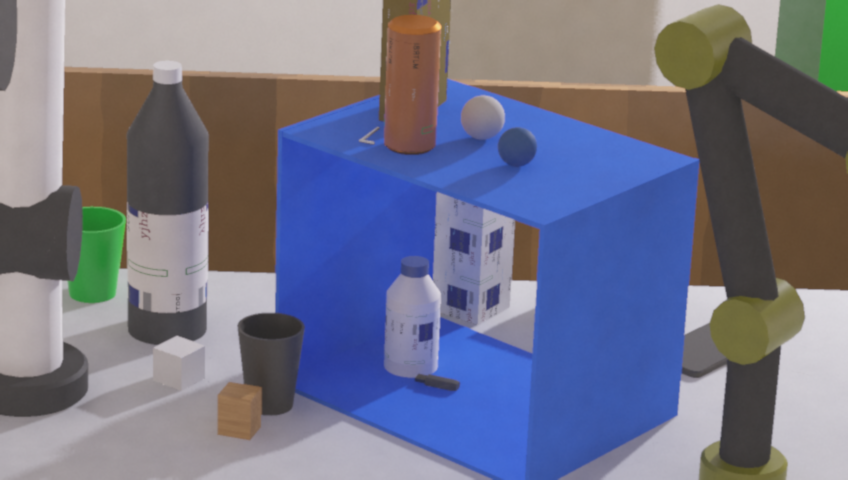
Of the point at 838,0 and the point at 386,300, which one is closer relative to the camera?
the point at 386,300

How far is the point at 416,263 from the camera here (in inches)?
111.11

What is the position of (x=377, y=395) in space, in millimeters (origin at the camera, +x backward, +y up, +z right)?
(-2805, -165, -49)

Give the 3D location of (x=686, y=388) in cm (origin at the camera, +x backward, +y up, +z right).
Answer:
(-286.2, -16.1, 28.4)

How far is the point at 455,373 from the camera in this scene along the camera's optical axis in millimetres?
2862

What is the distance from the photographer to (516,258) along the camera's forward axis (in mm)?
3482

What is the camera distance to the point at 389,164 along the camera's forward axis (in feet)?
8.67

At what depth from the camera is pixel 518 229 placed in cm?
346.6

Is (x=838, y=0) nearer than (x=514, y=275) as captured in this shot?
No

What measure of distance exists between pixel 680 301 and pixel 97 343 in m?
0.65

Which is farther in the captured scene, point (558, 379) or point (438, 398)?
point (438, 398)

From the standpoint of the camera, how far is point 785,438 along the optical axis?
2.76m

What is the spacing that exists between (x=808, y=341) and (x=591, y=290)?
0.47 m

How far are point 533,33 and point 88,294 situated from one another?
120.55 inches

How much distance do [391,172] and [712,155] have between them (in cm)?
32.4

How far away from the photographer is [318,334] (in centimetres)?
285.9

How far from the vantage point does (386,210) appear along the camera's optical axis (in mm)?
2888
